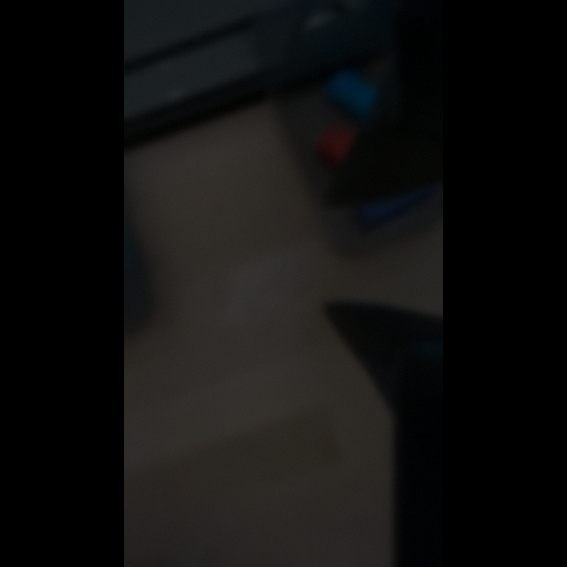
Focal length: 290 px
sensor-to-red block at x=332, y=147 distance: 260 mm
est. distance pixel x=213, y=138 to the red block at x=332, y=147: 123 mm
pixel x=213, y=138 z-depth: 292 mm
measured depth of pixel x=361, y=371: 247 mm
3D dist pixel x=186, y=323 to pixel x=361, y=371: 162 mm
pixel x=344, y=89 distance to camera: 274 mm
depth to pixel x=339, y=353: 251 mm
